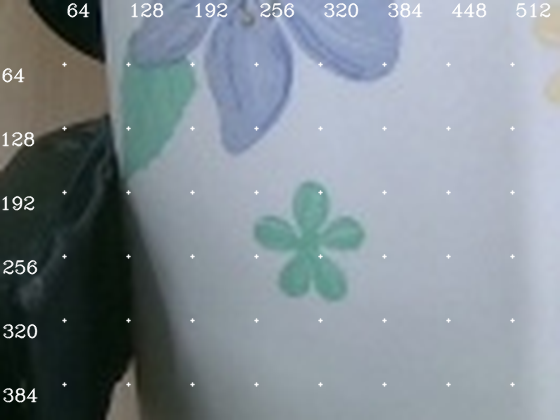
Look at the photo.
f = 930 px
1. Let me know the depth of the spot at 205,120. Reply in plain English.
The z-distance from the camera to the spot at 205,120 is 6.8 centimetres.
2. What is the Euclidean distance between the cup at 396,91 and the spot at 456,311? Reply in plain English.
The real-world distance between the cup at 396,91 and the spot at 456,311 is approximately 1.6 centimetres.
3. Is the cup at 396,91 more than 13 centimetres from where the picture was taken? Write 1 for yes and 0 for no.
0
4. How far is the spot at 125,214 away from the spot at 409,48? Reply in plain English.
A straight line from the spot at 125,214 to the spot at 409,48 would be 3.0 centimetres long.
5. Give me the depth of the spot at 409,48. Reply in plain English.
The spot at 409,48 lies at roughly 6.2 centimetres from the camera.
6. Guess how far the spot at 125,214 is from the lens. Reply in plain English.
The estimated depth of the spot at 125,214 from the camera is 8.0 centimetres.
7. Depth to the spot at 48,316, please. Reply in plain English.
Measured from the camera, the spot at 48,316 is 6.8 centimetres away.
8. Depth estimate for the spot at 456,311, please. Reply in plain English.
The distance from the camera to the spot at 456,311 is 6.4 centimetres.
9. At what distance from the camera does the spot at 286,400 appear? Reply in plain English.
Along the camera's viewing axis, the spot at 286,400 is 6.8 centimetres out.
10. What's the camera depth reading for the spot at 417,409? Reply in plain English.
The image puts the spot at 417,409 at a depth of 6.5 centimetres.
